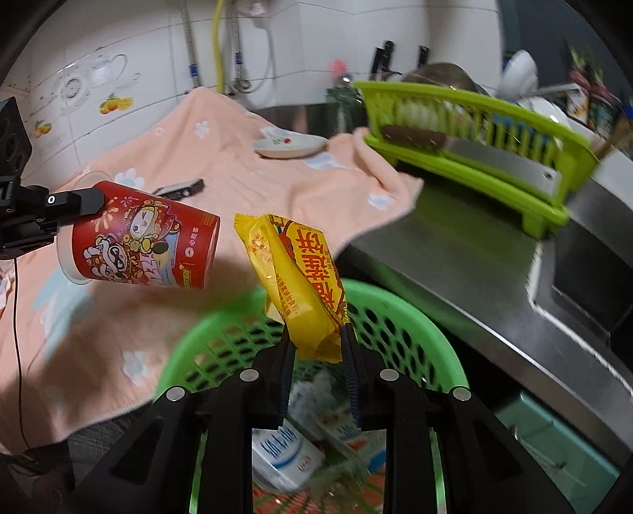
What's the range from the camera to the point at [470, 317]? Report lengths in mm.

178

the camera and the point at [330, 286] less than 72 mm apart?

No

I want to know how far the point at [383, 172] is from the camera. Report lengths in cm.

34.0

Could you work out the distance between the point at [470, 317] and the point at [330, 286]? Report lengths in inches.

5.5

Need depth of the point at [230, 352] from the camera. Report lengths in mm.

250

